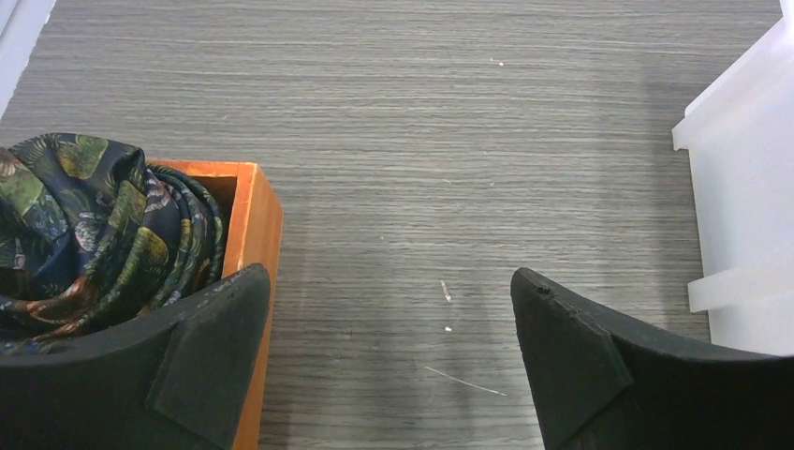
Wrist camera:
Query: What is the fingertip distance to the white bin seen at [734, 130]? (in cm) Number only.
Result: 17.3
